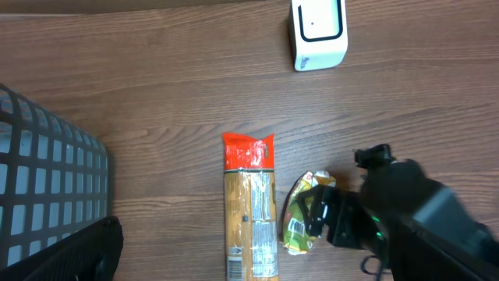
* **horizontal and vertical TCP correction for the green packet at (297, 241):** 7.0 cm to the right / 22.8 cm down
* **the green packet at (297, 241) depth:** 37.7 cm
